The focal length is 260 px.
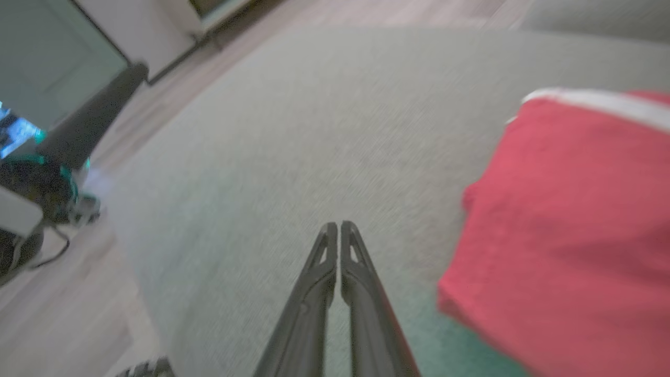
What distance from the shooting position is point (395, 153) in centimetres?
20.7

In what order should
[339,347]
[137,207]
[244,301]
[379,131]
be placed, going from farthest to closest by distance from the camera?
[137,207]
[379,131]
[244,301]
[339,347]

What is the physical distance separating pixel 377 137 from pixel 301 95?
0.132 m

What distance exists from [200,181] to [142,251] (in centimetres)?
9.9

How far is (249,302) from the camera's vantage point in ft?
0.641

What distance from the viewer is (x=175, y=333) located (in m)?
0.212

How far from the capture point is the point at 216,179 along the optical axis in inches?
11.14

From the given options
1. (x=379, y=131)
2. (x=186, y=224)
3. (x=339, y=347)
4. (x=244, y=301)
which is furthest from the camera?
(x=186, y=224)

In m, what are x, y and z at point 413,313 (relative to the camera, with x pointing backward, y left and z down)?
(-0.147, -0.045, 0.060)

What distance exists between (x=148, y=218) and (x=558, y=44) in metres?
0.462

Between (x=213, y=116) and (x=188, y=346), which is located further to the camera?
(x=213, y=116)

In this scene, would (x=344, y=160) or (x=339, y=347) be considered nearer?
(x=339, y=347)

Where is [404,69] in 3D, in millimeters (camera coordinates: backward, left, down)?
(-263, -71, -144)

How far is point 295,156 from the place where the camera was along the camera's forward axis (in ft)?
0.821

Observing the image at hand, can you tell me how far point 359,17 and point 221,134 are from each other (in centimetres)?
124.3

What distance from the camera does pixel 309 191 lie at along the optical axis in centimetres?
22.1

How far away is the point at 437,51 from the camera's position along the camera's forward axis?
26.6 centimetres

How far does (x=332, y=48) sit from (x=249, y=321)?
0.344 metres

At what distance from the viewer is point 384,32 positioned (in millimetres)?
328

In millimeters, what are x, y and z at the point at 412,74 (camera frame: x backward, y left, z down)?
(-254, -77, -135)

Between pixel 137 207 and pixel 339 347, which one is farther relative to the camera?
pixel 137 207

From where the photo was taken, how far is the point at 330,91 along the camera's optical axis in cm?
28.7

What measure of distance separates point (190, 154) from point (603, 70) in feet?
1.397
